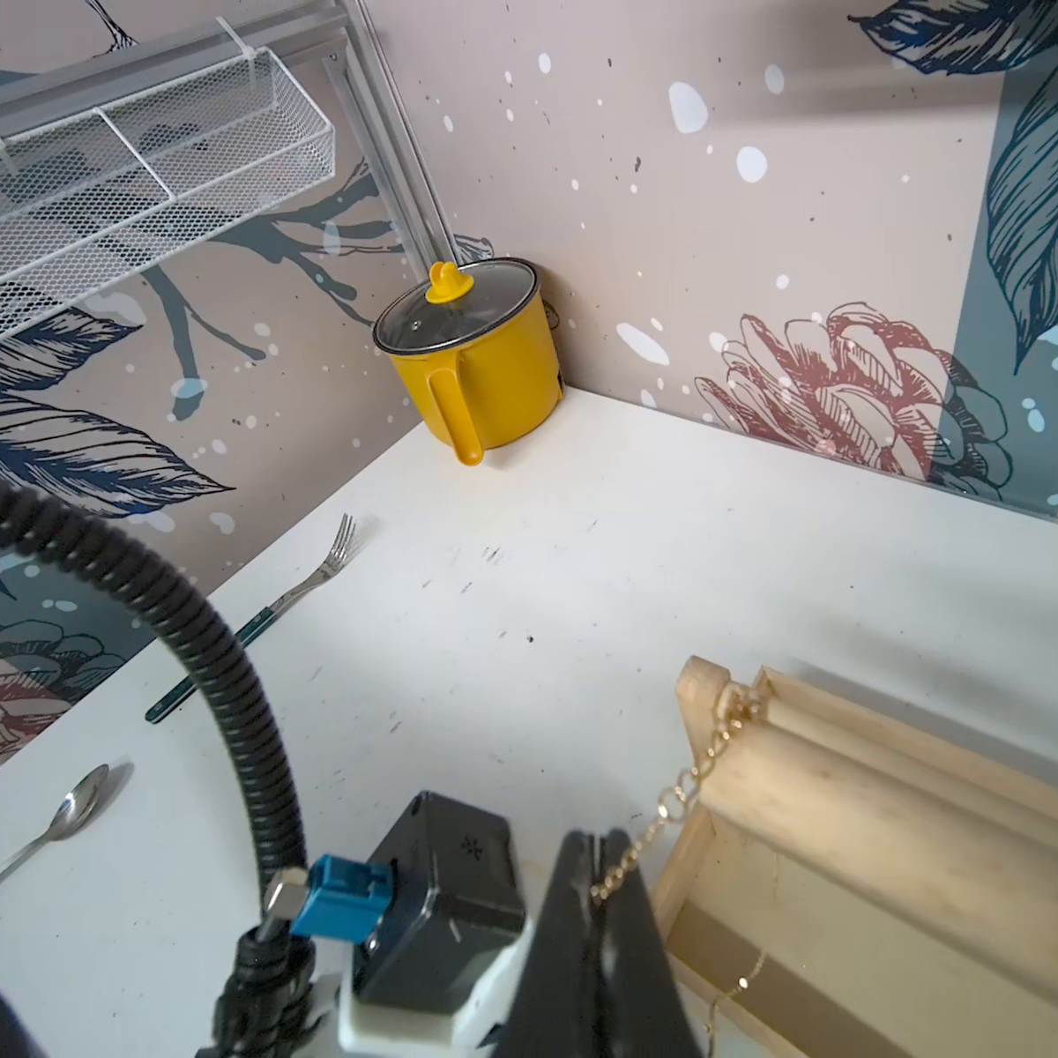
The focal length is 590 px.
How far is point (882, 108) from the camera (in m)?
0.360
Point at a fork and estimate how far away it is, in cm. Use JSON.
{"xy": [339, 556], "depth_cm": 55.7}
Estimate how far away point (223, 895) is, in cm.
36.9
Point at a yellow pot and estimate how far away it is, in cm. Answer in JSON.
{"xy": [462, 336], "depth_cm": 53.0}
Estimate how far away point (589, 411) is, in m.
0.628
